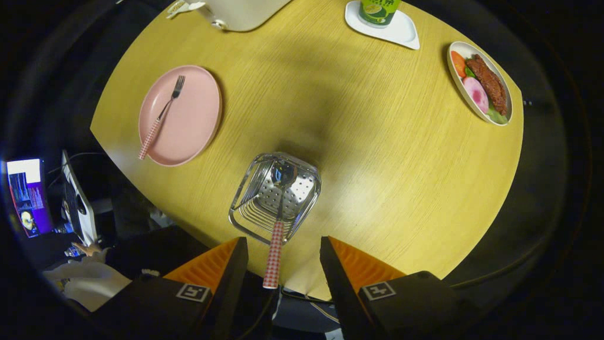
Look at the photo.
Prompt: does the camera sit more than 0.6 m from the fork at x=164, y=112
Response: no

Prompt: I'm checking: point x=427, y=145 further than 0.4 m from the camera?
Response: no

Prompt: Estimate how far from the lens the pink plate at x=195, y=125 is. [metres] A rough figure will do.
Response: 0.29

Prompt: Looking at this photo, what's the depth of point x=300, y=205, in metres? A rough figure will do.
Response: 0.27

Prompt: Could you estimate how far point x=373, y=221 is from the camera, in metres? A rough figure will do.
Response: 0.27

